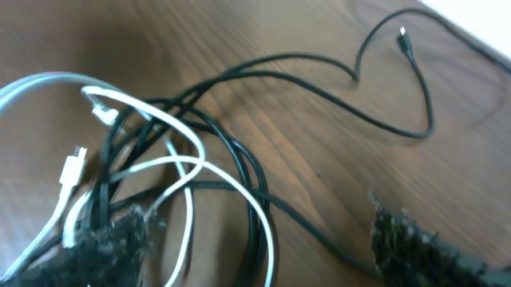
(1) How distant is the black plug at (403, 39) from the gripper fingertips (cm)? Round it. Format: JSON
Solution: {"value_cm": 31}
